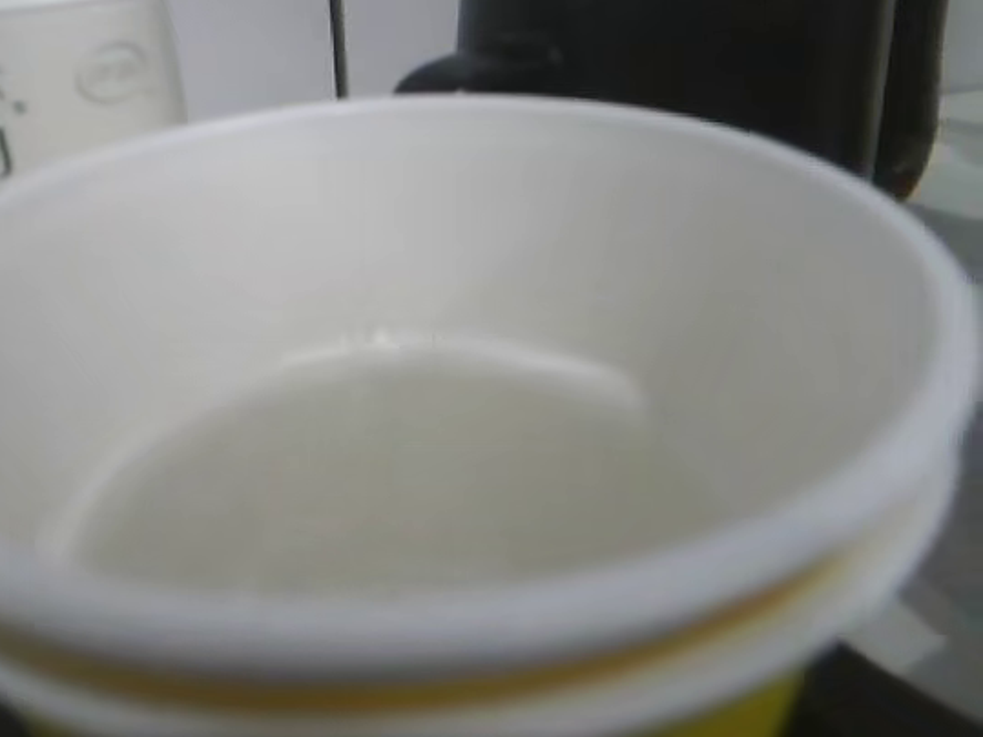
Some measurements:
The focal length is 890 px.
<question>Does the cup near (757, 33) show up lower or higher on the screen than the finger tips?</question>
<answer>higher</answer>
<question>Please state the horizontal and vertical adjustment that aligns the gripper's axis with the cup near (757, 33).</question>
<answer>right 0.056 m, up 0.070 m</answer>
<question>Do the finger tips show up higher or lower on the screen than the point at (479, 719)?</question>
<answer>higher</answer>
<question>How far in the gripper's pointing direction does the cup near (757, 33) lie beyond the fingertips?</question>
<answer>0.058 m</answer>
